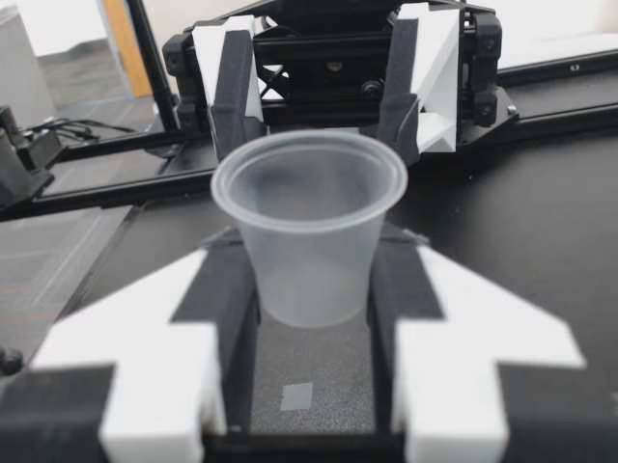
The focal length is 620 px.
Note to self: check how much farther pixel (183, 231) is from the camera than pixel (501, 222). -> around 0.112 meters
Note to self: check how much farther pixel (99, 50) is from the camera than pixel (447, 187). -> around 4.162 meters
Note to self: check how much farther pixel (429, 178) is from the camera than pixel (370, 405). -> around 0.250 meters
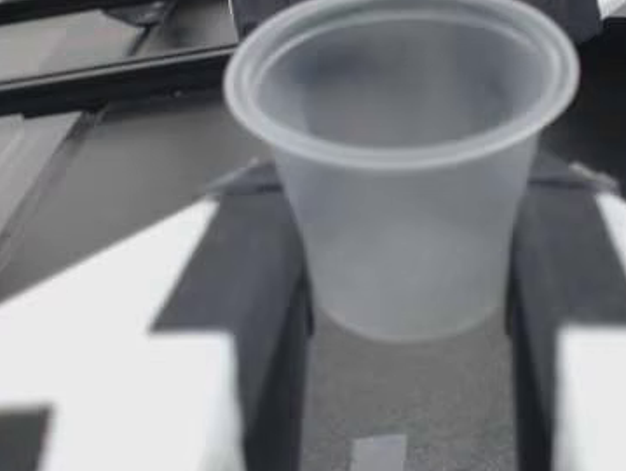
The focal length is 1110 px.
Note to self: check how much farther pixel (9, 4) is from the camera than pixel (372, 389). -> around 0.494 meters
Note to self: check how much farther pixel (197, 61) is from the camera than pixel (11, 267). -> around 0.149 meters
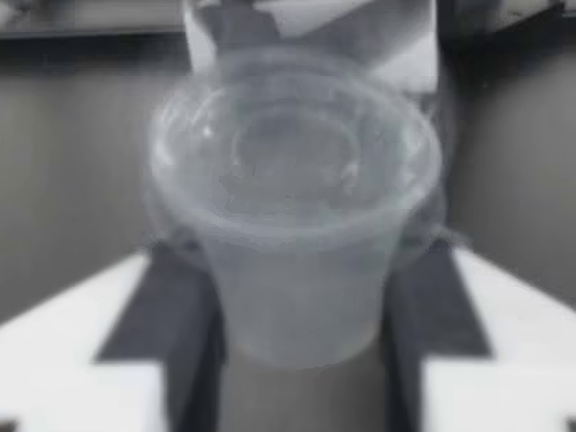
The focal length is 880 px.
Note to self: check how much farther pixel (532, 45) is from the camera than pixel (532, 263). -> around 0.152 meters
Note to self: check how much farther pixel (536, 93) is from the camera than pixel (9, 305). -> around 0.104 meters
